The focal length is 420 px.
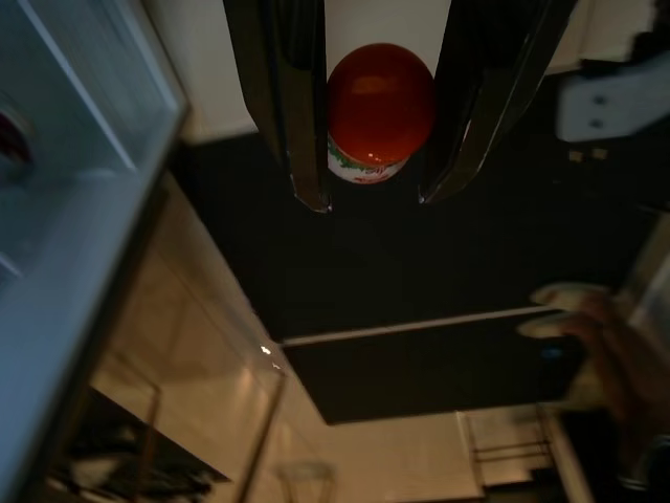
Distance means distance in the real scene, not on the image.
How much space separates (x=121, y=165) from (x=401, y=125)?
61.7 centimetres

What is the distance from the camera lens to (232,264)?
1062 mm

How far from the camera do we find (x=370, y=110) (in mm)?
79

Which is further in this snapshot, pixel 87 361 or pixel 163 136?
pixel 163 136

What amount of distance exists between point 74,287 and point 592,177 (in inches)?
38.12

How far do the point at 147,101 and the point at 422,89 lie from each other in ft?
2.267

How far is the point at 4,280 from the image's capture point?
19.91 inches

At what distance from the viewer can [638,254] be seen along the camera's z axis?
1043 millimetres

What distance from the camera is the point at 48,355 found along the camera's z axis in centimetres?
42.2

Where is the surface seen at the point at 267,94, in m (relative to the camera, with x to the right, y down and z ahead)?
(-0.011, -0.027, 0.069)

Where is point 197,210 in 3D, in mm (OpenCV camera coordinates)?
(-312, -109, 936)

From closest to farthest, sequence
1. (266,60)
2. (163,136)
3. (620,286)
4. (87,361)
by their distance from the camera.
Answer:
(266,60) → (87,361) → (163,136) → (620,286)

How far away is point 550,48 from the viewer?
0.062m

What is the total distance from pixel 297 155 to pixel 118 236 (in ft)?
1.700

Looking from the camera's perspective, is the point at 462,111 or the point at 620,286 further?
the point at 620,286

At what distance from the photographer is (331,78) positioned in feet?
0.270

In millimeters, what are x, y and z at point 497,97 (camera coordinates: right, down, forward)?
(28, -27, 70)

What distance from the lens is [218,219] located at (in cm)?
95.5

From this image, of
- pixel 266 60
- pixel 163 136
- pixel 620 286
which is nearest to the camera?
pixel 266 60

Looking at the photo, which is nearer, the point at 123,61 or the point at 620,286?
the point at 123,61

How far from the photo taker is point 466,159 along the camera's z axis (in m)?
0.084

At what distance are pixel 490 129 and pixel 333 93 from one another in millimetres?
30
